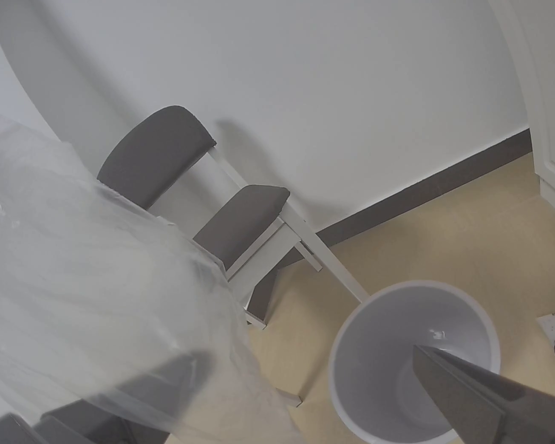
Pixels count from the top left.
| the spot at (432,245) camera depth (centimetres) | 54.4 |
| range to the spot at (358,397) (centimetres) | 25.6 |
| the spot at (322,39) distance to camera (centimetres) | 49.5 |
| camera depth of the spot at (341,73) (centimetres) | 53.8 |
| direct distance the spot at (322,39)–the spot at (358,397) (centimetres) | 80.1 |
